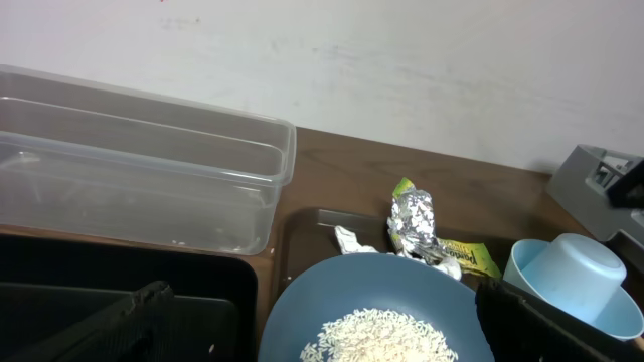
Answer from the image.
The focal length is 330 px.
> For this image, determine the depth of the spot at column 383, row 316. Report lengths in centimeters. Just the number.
28.6
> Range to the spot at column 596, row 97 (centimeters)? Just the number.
62.4
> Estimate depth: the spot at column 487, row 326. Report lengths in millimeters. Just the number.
87
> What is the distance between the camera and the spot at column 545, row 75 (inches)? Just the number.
23.5
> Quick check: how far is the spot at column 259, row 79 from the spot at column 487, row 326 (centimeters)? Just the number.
54.8
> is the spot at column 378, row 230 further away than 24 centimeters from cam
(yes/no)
Yes.
